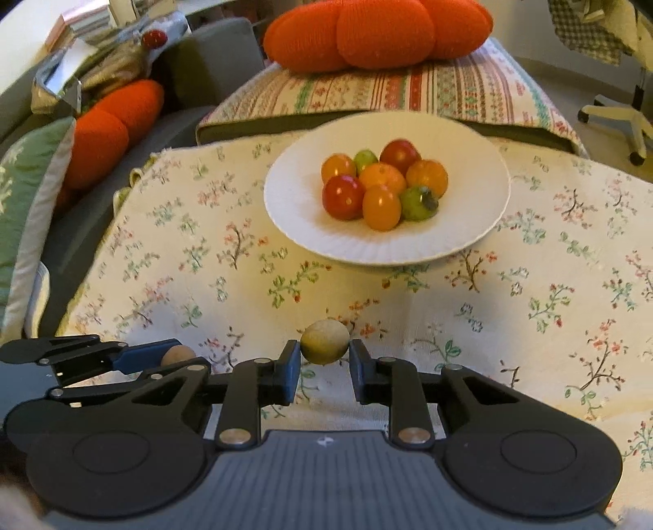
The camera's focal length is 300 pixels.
**Question:** From the viewpoint of this shot, is the spot at pixel (384, 77) under 60 centimetres away? Yes or no?
**Answer:** yes

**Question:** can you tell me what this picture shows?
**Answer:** a gripper holds a small round yellowish-green item in front of a plate of colorful tomato-like fruit on a floral cloth, with a dark sofa and cushions behind.

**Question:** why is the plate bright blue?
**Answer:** it isn't blue, the plate is white.

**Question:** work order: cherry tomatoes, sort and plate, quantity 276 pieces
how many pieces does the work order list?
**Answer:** 276 pieces

**Question:** How far from the camera would you say the white plate @ (293, 228) is, in cm?
**Answer:** 22.3 centimetres

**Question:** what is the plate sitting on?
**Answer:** the plate is on a cream cloth with a floral pattern.

